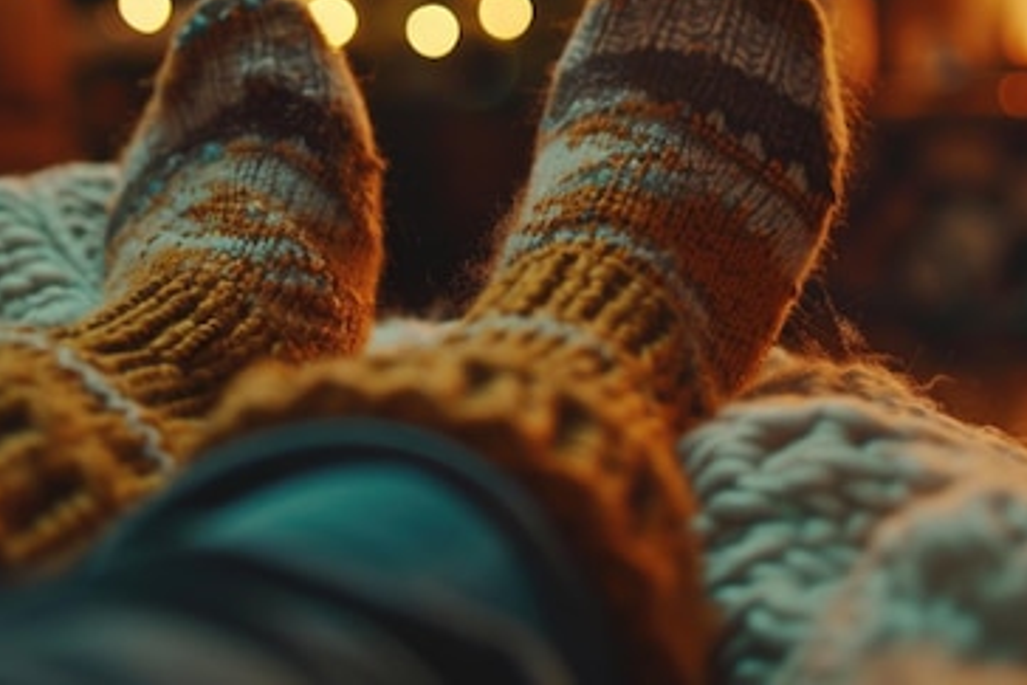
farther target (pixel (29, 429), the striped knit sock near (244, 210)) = The striped knit sock near (244, 210)
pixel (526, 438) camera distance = 79.6 cm
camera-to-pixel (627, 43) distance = 122.4 cm
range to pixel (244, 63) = 127.1 cm
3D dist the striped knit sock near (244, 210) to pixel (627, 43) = 20.8 cm
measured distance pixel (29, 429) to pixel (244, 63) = 43.0 cm
